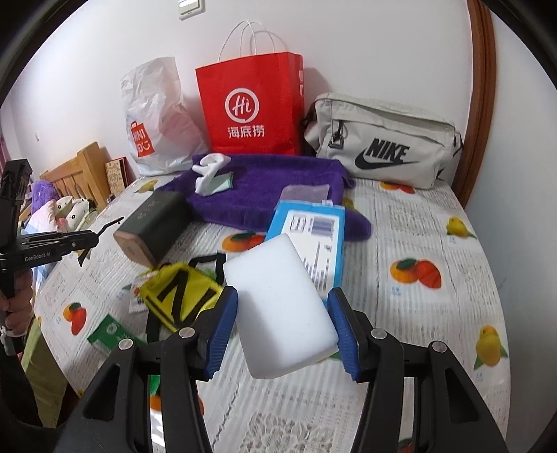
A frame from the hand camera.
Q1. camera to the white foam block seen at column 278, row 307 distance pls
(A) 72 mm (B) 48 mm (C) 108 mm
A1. (C) 108 mm

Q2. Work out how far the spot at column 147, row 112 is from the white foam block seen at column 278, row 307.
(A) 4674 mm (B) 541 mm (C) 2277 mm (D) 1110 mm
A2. (B) 541 mm

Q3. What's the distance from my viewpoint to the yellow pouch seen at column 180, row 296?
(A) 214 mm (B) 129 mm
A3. (A) 214 mm

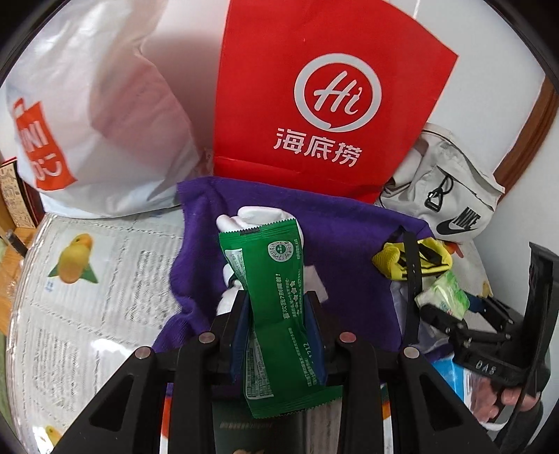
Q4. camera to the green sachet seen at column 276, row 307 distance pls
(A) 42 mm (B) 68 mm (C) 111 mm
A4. (C) 111 mm

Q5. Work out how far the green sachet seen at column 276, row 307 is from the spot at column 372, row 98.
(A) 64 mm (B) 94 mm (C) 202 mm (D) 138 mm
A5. (C) 202 mm

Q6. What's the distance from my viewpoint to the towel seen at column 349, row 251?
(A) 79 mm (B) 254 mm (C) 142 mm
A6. (B) 254 mm

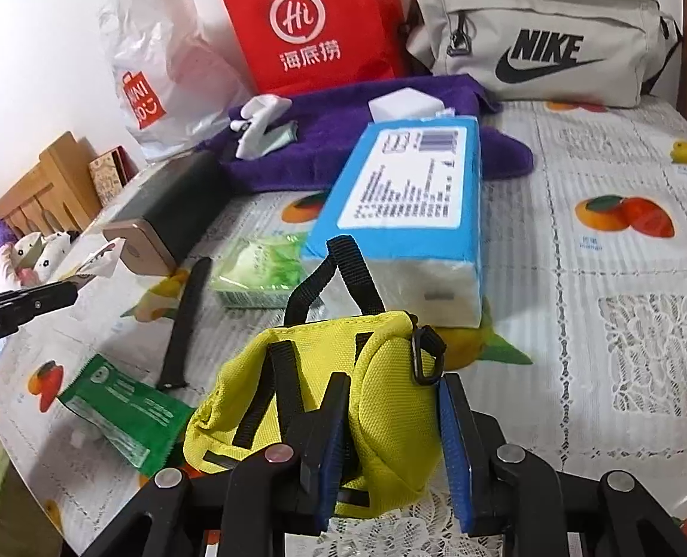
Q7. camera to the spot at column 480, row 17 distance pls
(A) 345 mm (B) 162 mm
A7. (A) 345 mm

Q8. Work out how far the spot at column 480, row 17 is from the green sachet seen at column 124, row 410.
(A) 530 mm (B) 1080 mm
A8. (A) 530 mm

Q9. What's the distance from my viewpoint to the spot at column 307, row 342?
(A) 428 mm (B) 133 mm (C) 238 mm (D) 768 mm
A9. (B) 133 mm

